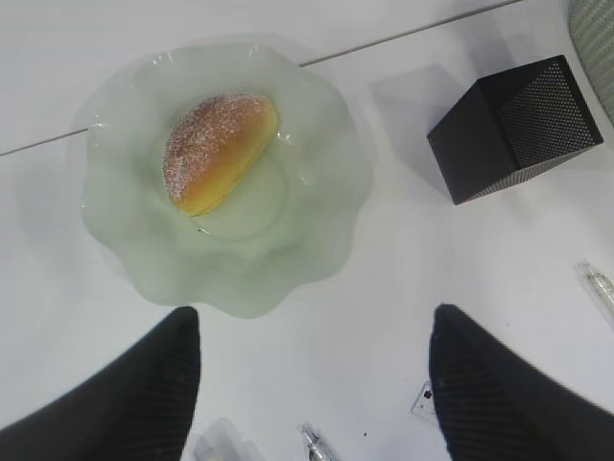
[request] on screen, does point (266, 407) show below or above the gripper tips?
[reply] Below
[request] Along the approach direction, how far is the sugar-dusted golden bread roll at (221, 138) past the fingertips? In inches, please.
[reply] 9.9 inches
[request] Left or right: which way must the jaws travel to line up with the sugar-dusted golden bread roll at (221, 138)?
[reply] Left
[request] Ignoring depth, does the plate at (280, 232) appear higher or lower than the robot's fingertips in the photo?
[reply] Higher
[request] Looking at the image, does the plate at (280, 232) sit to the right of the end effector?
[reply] No
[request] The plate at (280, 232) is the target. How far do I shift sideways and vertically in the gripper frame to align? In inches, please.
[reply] Left by 1.1 inches; down by 3.5 inches
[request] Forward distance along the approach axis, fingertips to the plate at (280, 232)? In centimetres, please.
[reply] 27.5 centimetres
